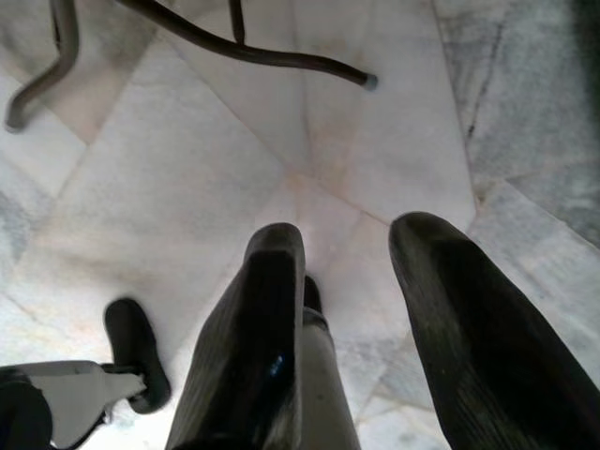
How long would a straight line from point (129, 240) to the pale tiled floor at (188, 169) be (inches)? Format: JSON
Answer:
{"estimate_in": 6.3}
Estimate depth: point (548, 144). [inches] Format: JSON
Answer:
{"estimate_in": 25.2}
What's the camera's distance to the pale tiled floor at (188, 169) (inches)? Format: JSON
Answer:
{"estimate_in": 25.5}
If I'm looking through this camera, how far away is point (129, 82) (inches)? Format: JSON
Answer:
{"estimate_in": 25.8}
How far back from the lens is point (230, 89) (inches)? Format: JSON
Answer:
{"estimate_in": 25.6}
